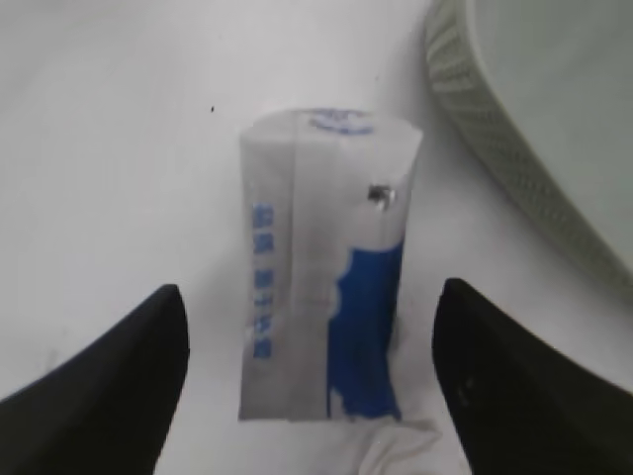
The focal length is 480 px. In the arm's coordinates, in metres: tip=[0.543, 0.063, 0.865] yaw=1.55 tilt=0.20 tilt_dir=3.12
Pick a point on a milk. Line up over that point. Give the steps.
Milk: at (322, 266)
Going straight down, the gripper lands at: (314, 321)
Error right in the image ≈ 0.003 m
Error up in the image ≈ 0.018 m
Image right, in the arm's axes = (cos(yaw), sin(yaw)) = (cos(1.55), sin(1.55)) = (0.021, 1.000)
Image up, in the arm's axes = (-sin(yaw), cos(yaw)) = (-1.000, 0.021)
Move = error right × image right + error up × image up = 0.003 × (0.021, 1.000) + 0.018 × (-1.000, 0.021) = (-0.018, 0.003) m
New position = tip + move = (0.543, 0.063) + (-0.018, 0.003) = (0.525, 0.066) m
Length of the move = √((-0.018)² + 0.003²) = 0.018 m
Lined up before the move (within 0.02 m)? 0.018 < 0.02, so yes
